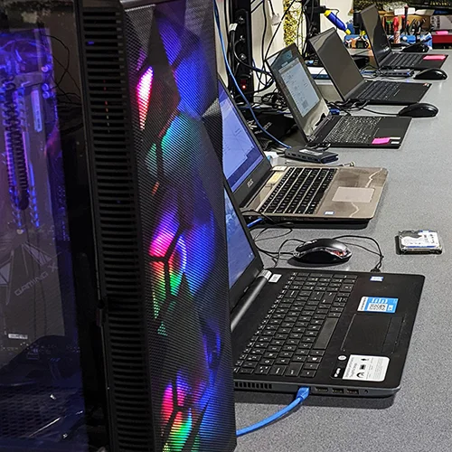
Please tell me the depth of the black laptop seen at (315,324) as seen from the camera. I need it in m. 1.7 metres
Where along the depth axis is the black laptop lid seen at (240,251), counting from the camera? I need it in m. 1.8 metres
